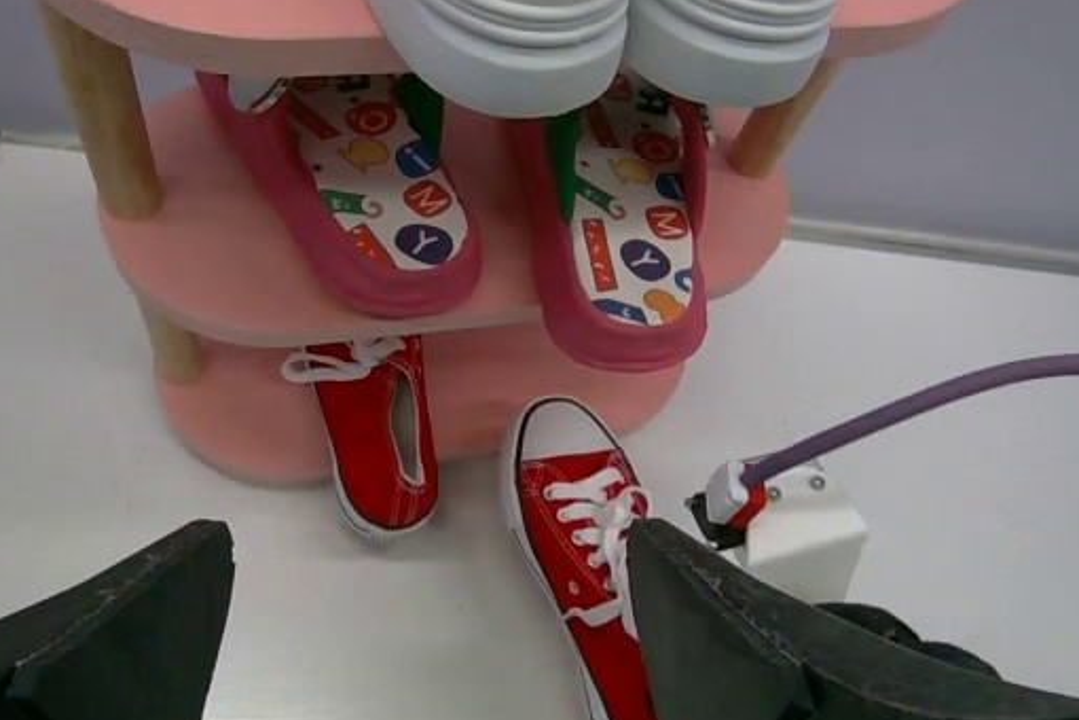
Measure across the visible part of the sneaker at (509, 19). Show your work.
True span: about 7.5 cm
Edge pixels: (379, 19), (625, 19)
Span in the image = 625 - 379 = 246 px
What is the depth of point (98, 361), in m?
0.59
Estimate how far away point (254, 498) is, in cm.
56.2
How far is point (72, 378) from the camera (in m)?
0.58
